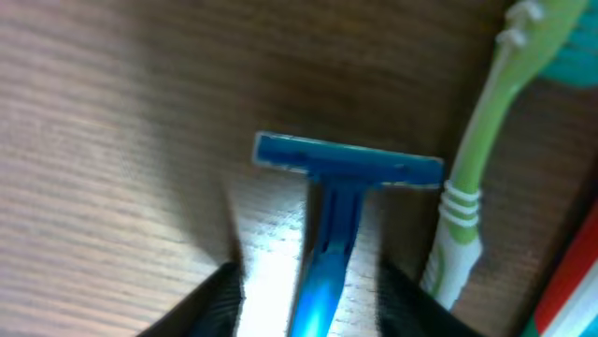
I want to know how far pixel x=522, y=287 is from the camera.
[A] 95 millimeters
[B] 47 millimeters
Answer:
A
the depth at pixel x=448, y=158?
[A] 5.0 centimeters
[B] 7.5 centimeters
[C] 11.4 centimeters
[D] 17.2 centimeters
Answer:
B
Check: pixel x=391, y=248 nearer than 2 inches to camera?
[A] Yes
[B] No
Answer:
B
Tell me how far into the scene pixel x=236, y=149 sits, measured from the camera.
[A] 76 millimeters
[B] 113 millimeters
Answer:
A
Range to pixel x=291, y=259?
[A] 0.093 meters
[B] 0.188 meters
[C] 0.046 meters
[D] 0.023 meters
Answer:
A
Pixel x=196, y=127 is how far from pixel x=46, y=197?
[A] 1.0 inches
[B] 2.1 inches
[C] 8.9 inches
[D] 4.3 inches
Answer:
B
